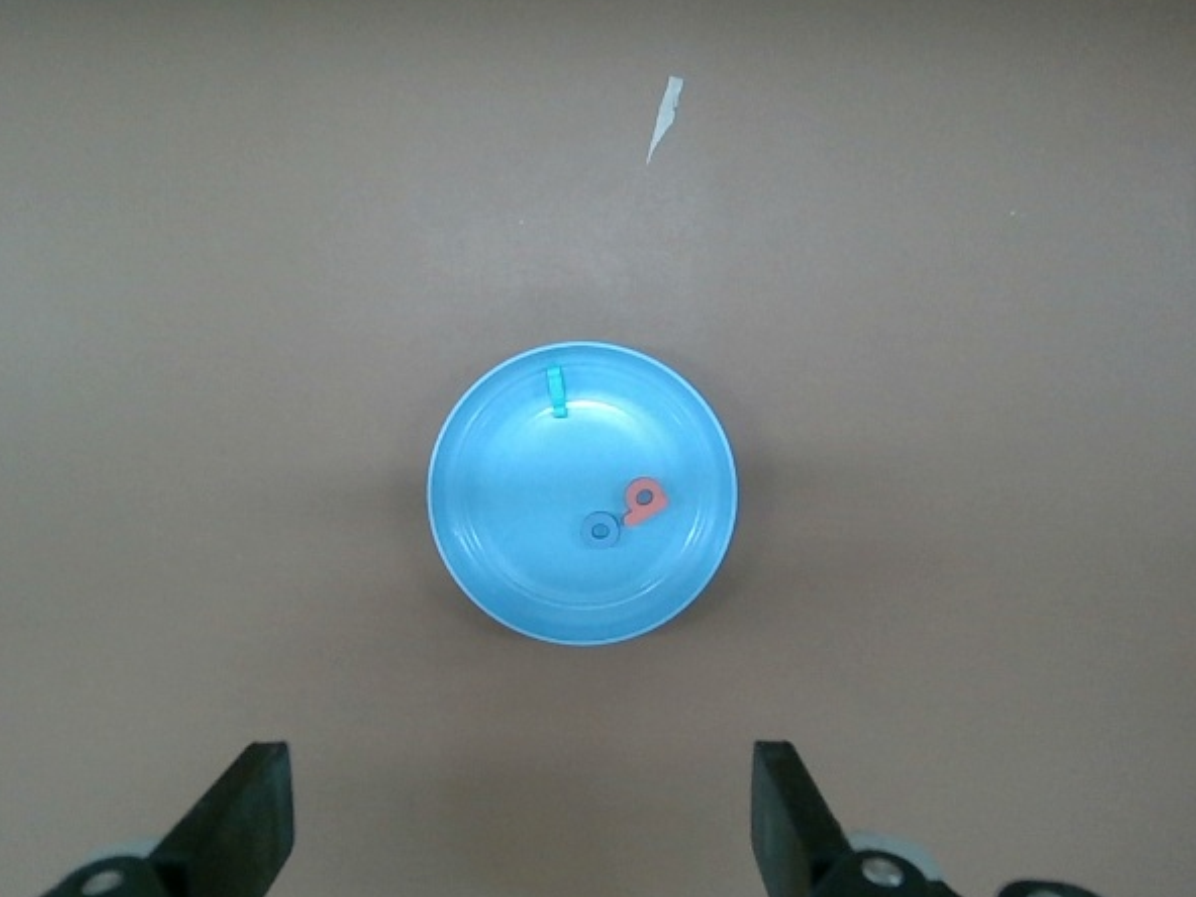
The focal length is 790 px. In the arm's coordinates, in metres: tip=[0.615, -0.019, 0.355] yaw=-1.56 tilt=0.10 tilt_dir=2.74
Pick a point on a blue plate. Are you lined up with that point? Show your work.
Blue plate: pixel (582, 483)
Spot straight below the gripper: (579, 462)
Error right in the picture ≈ 0.002 m
Error up in the picture ≈ -0.015 m
Picture right, in the arm's axes = (cos(yaw), sin(yaw)) = (cos(-1.56), sin(-1.56)) = (0.011, -1.000)
Picture up, in the arm's axes = (-sin(yaw), cos(yaw)) = (1.000, 0.011)
Move = error right × picture right + error up × picture up = 0.002 × (0.011, -1.000) + (-0.015) × (1.000, 0.011) = (-0.015, -0.002) m
Goal = tip + move = (0.615, -0.019) + (-0.015, -0.002) = (0.600, -0.021) m
Length of the move = √((-0.015)² + (-0.002)²) = 0.015 m
Lined up (within 0.02 m)? 0.015 < 0.02, so yes
